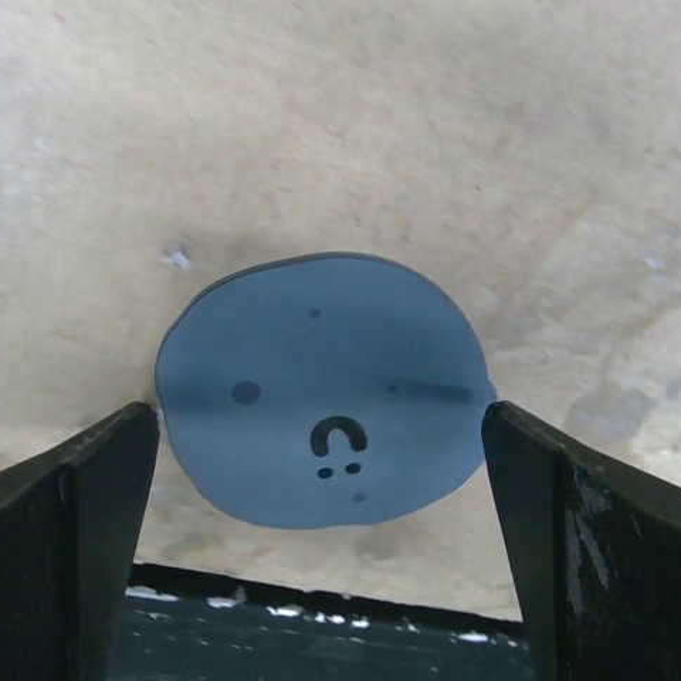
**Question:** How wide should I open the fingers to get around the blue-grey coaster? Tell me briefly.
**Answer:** Approximately 8.0 cm.

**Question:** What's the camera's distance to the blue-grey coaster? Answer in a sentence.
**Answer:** The blue-grey coaster sits about 15.0 cm away.

